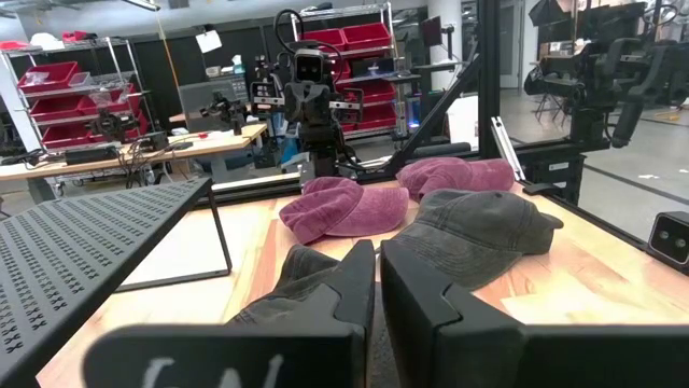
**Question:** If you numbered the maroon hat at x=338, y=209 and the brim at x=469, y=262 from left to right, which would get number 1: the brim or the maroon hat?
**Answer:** the maroon hat

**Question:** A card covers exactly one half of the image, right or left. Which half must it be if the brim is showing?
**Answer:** left

